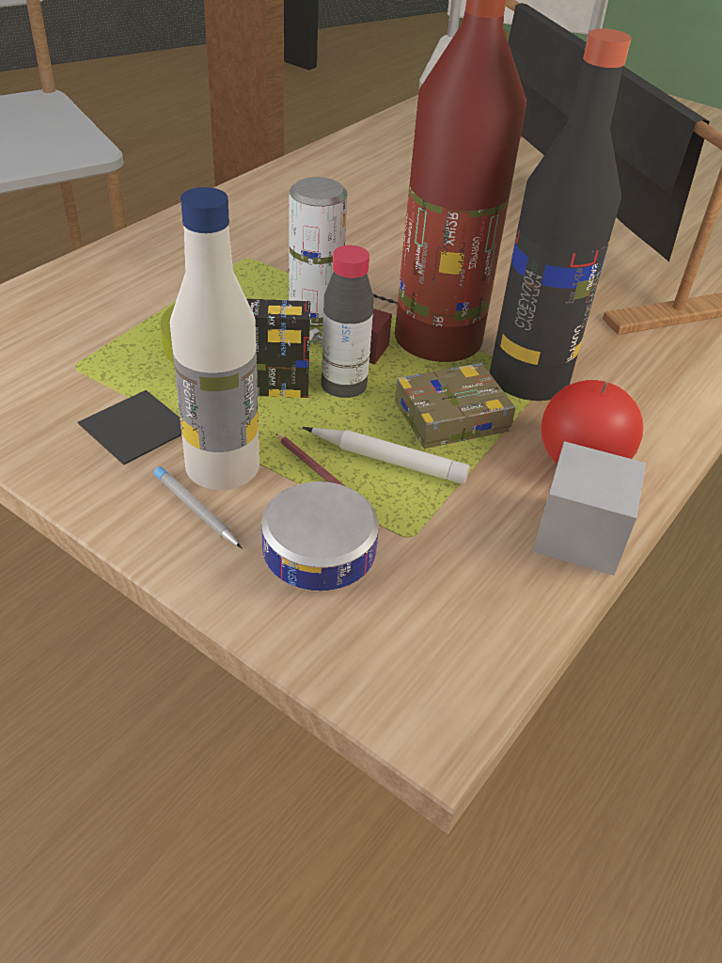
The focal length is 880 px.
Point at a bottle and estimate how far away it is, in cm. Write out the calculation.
Pixel: (214, 351)
Edges: (172, 339), (255, 337)
Size in the image = √((255 - 172)² + (339 - 337)²) = 83 px
Real size ≈ 5.7 cm
Depth = focal length × real size / size in the image = 880 × 5.7 / 83 = 60.4 cm
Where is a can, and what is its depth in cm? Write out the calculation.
Pixel: (314, 239)
Edges: (316, 325), (318, 177)
Size in the image = √((318 - 316)² + (325 - 177)²) = 148 px
Real size ≈ 13.9 cm
Depth = focal length × real size / size in the image = 880 × 13.9 / 148 = 82.6 cm
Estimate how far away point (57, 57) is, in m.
3.375
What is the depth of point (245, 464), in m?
0.691
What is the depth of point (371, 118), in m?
1.269
